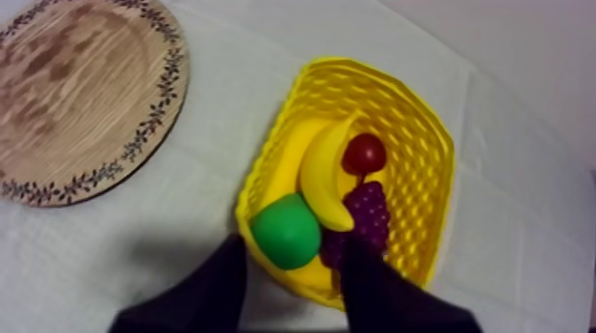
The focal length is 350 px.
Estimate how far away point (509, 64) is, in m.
0.506
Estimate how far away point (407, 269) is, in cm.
30.6
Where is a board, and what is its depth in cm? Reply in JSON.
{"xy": [79, 88], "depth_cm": 31.8}
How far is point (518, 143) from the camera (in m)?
0.513
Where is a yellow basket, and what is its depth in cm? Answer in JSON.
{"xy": [427, 124], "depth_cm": 34.1}
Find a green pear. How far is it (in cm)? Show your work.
Pixel: (285, 232)
Opposite edges: (269, 204), (306, 263)
Size in the image = sqrt((306 - 269)**2 + (263 - 204)**2) = 70 px
Physical size ~ 6.2 cm
Depth = focal length * physical size / size in the image = 350 * 6.2 / 70 = 31.0 cm
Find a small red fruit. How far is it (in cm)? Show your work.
Pixel: (364, 155)
Opposite edges: (343, 168), (383, 143)
Size in the image = sqrt((383 - 343)**2 + (168 - 143)**2) = 47 px
Physical size ~ 5.1 cm
Depth = focal length * physical size / size in the image = 350 * 5.1 / 47 = 38.0 cm
